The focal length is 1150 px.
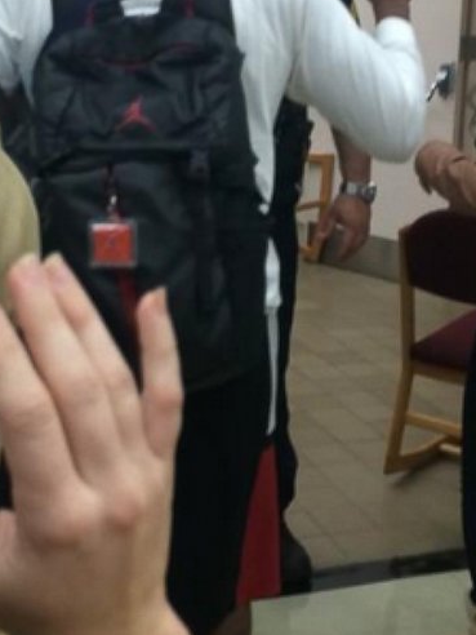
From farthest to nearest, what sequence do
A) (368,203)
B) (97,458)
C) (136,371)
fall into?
1. (368,203)
2. (136,371)
3. (97,458)

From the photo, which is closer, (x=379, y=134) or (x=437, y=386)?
(x=379, y=134)

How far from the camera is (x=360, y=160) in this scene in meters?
2.39

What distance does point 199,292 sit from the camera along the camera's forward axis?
4.73 feet

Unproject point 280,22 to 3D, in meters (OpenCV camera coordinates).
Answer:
(0.06, -0.40, 1.52)

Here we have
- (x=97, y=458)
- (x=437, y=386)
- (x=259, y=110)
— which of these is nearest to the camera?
(x=97, y=458)

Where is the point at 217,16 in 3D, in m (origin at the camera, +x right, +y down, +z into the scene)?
(-0.03, -0.39, 1.45)

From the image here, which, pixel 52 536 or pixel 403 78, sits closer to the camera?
pixel 52 536

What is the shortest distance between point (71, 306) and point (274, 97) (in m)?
1.15

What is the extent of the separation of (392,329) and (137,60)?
11.0ft

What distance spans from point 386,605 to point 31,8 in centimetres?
163

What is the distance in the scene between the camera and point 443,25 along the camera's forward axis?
4900 mm

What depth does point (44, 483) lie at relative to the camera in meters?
0.46

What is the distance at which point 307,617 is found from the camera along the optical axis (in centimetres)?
252

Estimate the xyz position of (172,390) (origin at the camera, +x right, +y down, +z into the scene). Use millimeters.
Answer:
(-28, 31, 497)

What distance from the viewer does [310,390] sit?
396cm

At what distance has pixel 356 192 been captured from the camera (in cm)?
220

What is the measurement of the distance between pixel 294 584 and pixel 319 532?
31cm

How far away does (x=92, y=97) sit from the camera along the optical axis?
1.40 metres

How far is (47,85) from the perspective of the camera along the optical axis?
1.41 m

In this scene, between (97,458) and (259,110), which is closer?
(97,458)

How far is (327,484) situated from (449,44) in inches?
96.7

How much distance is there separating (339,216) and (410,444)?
5.07 ft
